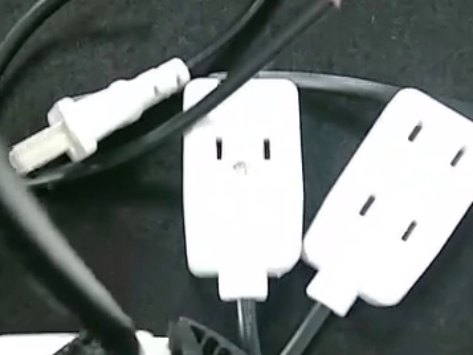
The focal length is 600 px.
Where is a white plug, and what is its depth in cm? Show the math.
Position in the image: (415, 175)
Edges: (328, 306), (456, 113)
Apparent size = √((456 − 328)² + (306 − 113)²) = 232 px
Real size ≈ 5.6 cm
Distance from the camera = focal length × real size ÷ apparent size = 600 × 5.6 ÷ 232 = 14.5 cm
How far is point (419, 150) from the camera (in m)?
0.146
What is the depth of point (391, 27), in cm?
17.5
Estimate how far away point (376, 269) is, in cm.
14.6
